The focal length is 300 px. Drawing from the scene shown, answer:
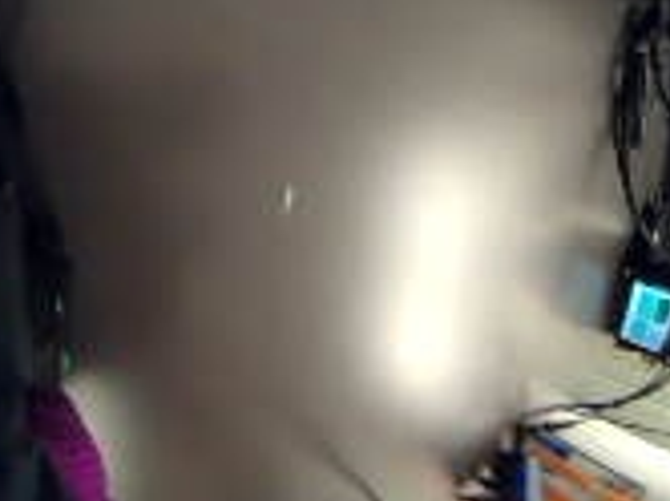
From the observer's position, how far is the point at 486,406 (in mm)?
200

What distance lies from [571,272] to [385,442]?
0.175 m

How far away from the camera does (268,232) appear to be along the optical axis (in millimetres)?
87

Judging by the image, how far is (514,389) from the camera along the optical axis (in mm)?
218

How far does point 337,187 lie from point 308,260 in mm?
24

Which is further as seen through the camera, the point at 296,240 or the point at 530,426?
the point at 530,426

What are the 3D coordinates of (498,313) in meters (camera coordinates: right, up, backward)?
(0.088, -0.039, -0.157)

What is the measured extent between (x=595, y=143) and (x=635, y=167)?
0.149 m

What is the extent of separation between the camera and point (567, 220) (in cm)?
16.2

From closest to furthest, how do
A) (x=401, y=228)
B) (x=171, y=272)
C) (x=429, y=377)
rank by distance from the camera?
1. (x=171, y=272)
2. (x=401, y=228)
3. (x=429, y=377)

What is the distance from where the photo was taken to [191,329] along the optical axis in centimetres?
8.9

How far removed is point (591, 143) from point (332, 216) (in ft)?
0.612

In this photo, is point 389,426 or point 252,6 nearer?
point 252,6

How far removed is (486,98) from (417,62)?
0.038m

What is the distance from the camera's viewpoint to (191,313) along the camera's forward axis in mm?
87

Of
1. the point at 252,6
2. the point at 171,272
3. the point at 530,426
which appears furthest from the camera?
the point at 530,426

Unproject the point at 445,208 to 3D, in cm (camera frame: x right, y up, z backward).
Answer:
(4.2, 1.5, -11.1)

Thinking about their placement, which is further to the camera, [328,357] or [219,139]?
[328,357]

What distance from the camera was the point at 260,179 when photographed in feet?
0.264

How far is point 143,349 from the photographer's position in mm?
86

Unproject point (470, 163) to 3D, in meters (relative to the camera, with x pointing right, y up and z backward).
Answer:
(0.053, 0.033, -0.108)

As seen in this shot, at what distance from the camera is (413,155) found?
3.79 inches

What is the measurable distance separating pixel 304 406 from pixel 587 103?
0.225 metres
